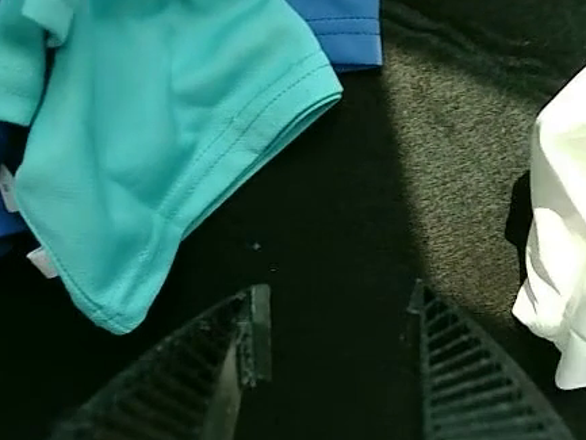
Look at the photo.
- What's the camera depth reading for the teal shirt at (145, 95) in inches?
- About 9.0 inches
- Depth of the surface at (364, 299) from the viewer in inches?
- About 10.7 inches
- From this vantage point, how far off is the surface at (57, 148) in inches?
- About 8.2 inches
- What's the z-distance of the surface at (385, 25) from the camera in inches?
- About 9.9 inches
